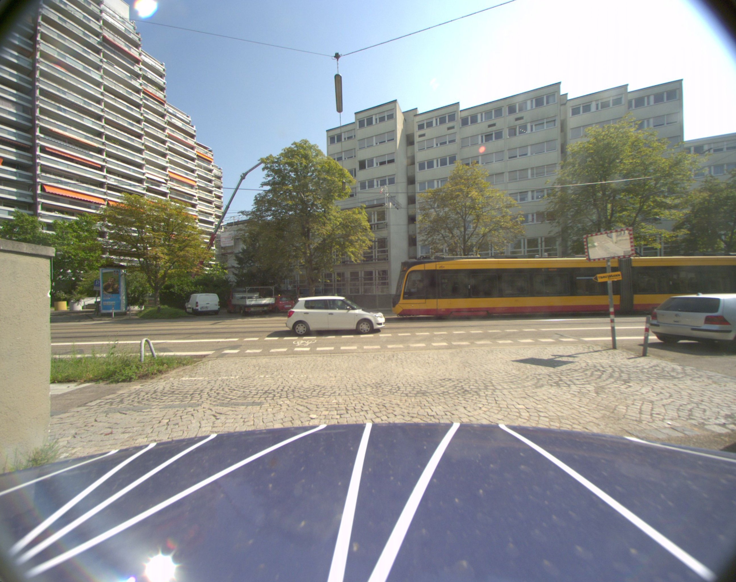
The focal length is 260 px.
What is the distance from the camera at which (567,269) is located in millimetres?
14280

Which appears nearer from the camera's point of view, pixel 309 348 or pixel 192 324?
pixel 309 348

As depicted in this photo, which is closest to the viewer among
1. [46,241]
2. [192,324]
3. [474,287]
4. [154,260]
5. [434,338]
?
[434,338]

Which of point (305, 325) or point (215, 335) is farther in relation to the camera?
point (215, 335)

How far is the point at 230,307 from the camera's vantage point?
71.8ft

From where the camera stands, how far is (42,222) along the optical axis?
31.8 meters

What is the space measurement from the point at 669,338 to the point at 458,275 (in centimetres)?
809

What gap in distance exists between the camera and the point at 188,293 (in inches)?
1029

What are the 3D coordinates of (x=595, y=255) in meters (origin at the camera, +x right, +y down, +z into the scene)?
(5.85, -0.98, 6.71)

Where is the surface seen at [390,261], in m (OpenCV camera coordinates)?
(2.36, -3.71, 29.46)

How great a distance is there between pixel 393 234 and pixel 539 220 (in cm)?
1772

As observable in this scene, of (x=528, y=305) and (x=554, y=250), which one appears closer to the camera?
(x=528, y=305)

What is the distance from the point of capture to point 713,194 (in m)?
23.0

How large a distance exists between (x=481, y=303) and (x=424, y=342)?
21.3 ft

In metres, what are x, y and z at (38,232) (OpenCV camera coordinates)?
(-39.67, -7.31, 30.99)

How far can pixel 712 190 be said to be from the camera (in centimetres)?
2297

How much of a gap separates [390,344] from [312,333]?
3.13 metres

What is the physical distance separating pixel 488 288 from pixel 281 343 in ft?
35.9

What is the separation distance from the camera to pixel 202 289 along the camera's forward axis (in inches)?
1038

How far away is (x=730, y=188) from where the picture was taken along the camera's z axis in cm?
2413

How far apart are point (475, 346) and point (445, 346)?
96 cm

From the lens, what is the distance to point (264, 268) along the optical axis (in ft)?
82.4

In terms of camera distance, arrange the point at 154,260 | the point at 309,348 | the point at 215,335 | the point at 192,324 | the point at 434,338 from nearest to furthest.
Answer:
1. the point at 309,348
2. the point at 434,338
3. the point at 215,335
4. the point at 192,324
5. the point at 154,260
